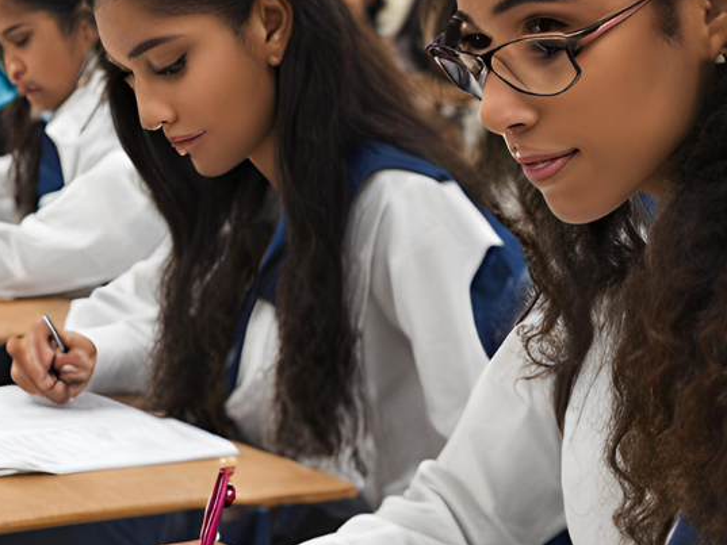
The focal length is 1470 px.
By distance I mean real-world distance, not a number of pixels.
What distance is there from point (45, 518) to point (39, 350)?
476 millimetres

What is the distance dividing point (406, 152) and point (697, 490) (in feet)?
3.25

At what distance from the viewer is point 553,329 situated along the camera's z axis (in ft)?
3.90

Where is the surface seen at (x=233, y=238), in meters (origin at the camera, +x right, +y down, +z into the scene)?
(-0.17, -0.04, 1.90)

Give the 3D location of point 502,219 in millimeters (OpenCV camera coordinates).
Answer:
(173, -65, 1839)

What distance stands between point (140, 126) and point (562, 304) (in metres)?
0.90

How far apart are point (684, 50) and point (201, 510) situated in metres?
0.74

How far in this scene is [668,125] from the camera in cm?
95

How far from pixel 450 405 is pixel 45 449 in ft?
1.54

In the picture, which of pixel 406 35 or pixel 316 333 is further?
pixel 406 35

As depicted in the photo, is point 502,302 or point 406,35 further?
point 406,35

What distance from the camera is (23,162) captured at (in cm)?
303

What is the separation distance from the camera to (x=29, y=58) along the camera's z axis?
285 cm

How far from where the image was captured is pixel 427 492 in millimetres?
1335

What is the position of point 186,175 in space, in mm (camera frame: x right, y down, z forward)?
(-233, -128, 1923)

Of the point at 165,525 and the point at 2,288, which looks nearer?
the point at 165,525

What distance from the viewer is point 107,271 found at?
261 centimetres

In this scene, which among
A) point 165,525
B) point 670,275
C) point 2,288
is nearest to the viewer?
point 670,275

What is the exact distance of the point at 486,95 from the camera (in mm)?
980

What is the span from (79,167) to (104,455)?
1310mm

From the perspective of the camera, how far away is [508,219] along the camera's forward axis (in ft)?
5.66

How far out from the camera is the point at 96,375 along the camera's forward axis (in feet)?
6.37

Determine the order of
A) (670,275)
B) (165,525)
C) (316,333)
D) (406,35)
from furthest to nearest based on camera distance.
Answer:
(406,35)
(316,333)
(165,525)
(670,275)
